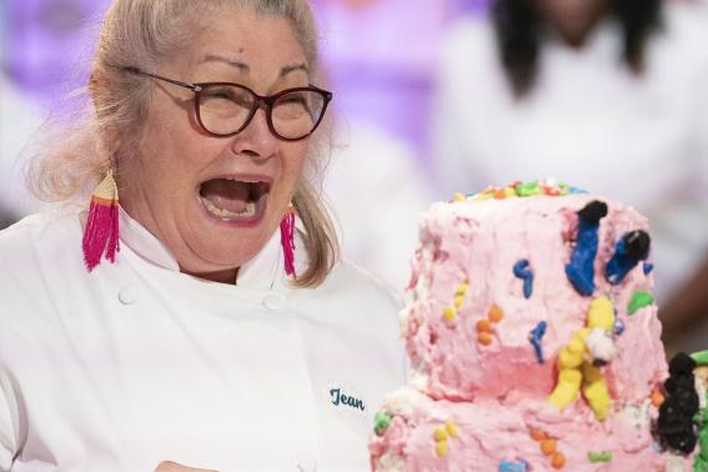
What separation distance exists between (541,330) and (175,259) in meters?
1.29

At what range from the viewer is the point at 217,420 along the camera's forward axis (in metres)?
4.42

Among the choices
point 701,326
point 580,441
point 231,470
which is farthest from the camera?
point 701,326

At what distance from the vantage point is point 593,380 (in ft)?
11.1

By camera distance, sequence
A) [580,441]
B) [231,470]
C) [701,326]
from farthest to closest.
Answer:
1. [701,326]
2. [231,470]
3. [580,441]

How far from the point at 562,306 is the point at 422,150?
9555mm

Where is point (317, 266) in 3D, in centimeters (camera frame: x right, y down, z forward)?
(-4, 4, 480)

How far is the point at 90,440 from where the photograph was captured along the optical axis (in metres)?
4.33

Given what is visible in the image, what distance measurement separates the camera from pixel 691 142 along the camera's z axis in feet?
30.9

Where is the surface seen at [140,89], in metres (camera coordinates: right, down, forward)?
(-0.23, -0.16, 4.53)

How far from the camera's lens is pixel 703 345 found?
9.01 metres

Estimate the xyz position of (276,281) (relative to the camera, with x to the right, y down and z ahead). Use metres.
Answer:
(-0.09, 0.05, 4.74)

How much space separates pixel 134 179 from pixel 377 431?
113 cm

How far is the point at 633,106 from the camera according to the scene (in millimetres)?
9448

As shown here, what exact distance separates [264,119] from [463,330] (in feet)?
3.30

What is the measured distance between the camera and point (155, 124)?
14.8ft

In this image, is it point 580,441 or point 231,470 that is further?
point 231,470

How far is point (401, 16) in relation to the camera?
496 inches

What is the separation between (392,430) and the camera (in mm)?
3469

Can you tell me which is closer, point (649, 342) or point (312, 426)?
point (649, 342)

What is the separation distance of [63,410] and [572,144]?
5.18 m

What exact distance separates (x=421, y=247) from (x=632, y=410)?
284 millimetres

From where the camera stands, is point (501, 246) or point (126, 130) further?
point (126, 130)
